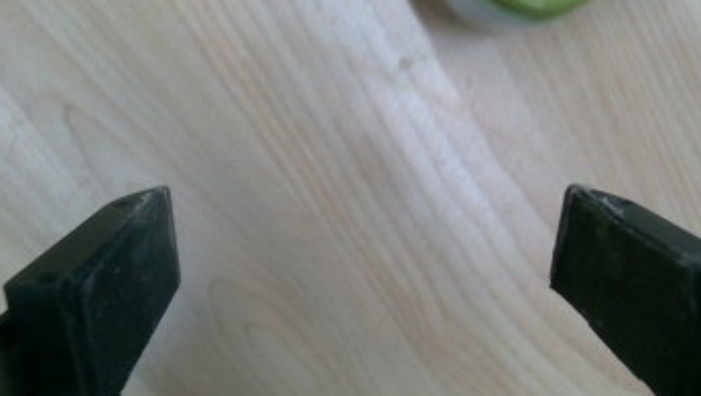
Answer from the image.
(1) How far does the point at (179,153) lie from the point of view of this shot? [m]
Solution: I'd say 0.145 m.
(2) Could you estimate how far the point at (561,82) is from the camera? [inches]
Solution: Its depth is about 6.1 in.
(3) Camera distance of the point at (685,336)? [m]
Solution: The camera is 0.064 m from the point at (685,336).
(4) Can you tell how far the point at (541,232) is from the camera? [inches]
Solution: 6.6 in from the camera.
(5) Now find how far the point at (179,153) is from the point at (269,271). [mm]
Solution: About 51 mm apart.
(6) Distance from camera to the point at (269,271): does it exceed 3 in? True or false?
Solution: True.
